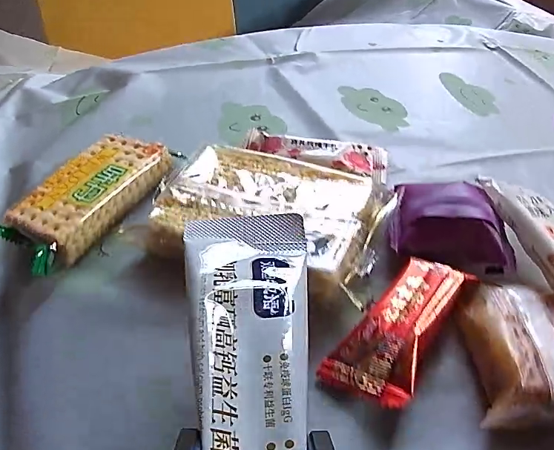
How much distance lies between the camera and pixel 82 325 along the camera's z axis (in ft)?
0.597

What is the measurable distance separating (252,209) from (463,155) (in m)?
0.160

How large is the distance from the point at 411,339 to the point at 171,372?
0.304 ft

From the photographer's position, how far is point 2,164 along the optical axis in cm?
27.9

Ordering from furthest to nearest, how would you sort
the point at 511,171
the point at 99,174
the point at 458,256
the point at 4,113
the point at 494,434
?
the point at 4,113 → the point at 511,171 → the point at 99,174 → the point at 458,256 → the point at 494,434

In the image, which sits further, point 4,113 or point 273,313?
point 4,113

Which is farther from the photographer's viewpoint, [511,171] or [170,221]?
[511,171]

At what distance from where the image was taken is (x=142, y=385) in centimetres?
16.2

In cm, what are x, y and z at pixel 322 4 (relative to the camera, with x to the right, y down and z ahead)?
(9.8, -46.4, 86.8)

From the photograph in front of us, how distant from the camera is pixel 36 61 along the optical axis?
25.48 inches

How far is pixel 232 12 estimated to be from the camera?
2.837 feet

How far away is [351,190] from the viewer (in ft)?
0.711

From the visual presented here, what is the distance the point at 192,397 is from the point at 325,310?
6.6 centimetres

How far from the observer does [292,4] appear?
0.886 m

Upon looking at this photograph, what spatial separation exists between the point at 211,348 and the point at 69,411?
0.282ft

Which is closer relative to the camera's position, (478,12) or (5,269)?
(5,269)

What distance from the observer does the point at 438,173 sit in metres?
0.265

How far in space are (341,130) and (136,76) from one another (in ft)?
0.542

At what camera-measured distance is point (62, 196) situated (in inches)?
8.51

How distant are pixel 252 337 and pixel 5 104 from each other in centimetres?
32.7

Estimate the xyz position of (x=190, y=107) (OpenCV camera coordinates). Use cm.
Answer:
(-5.9, -8.4, 31.2)

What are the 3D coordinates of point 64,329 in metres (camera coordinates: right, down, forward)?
(-0.093, 0.043, 0.180)

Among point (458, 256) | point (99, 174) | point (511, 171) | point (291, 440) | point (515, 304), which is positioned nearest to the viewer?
point (291, 440)
